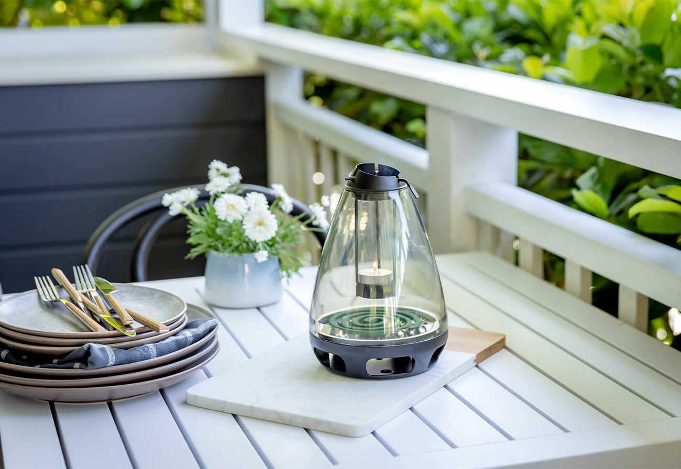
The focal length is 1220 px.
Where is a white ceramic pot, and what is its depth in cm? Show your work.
Position in the image: (242, 280)
Opposite edges: (206, 278), (283, 285)
Size in pixels = sqrt((283 - 206)^2 + (285 - 278)^2) = 77 px
Actual size ≈ 10.5 cm
Depth = focal length * actual size / size in pixels = 1220 * 10.5 / 77 = 166.4 cm
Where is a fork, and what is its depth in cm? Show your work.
Position in the image: (54, 296)
Opposite edges: (33, 278), (102, 331)
Size in pixels = sqrt((102 - 33)^2 + (331 - 278)^2) = 87 px
Actual size ≈ 10.8 cm
Depth = focal length * actual size / size in pixels = 1220 * 10.8 / 87 = 151.4 cm
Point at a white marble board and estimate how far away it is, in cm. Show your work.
Position in the image: (319, 391)
Opposite edges: (186, 393), (474, 364)
Size in pixels = sqrt((474 - 186)^2 + (393 - 364)^2) = 289 px
Actual size ≈ 31.9 cm
Depth = focal length * actual size / size in pixels = 1220 * 31.9 / 289 = 134.7 cm
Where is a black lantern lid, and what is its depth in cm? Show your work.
Position in the image: (376, 178)
Opposite edges: (345, 178), (410, 185)
Size in pixels = sqrt((410 - 345)^2 + (185 - 178)^2) = 65 px
Actual size ≈ 7.3 cm
Depth = focal length * actual size / size in pixels = 1220 * 7.3 / 65 = 137.0 cm
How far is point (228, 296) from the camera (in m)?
1.664
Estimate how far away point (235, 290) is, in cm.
165.5
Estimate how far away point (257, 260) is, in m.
1.654
